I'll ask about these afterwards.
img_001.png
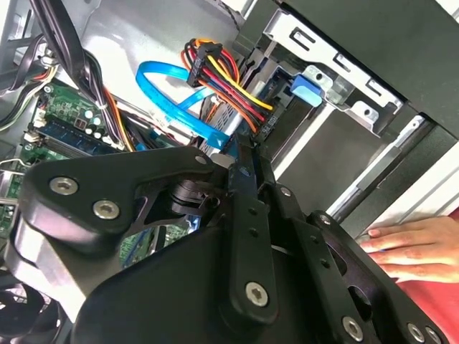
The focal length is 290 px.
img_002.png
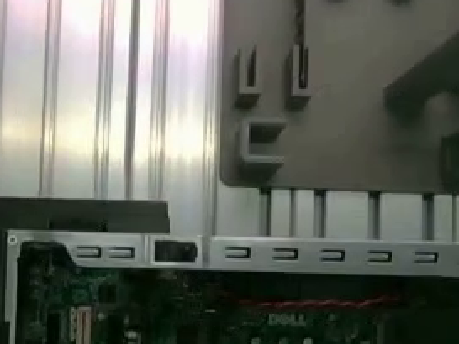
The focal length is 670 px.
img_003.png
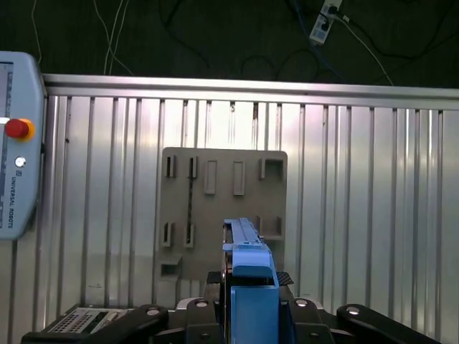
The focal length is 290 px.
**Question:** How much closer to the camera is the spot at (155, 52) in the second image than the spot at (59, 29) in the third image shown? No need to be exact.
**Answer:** 33 inches

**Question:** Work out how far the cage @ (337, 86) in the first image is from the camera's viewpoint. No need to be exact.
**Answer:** 6 inches

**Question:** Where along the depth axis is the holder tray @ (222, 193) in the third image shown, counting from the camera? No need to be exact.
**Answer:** 19 inches

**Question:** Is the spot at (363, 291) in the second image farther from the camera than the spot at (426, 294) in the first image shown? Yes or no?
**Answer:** No

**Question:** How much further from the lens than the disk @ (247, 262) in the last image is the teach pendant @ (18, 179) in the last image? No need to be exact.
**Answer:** 12 inches

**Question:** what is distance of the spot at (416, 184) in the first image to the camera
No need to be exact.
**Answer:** 15 inches

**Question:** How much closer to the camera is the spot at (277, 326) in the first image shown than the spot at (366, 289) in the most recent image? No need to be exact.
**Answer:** 16 inches

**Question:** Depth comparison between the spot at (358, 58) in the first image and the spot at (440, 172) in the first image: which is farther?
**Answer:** The spot at (440, 172) in the first image

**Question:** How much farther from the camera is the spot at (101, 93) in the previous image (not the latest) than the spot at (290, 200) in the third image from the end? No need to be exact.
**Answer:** 15 inches

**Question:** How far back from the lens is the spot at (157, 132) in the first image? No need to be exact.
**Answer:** 10 inches

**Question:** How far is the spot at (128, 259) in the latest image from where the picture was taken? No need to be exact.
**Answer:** 19 inches

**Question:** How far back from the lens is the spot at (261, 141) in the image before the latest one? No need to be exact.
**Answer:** 19 inches

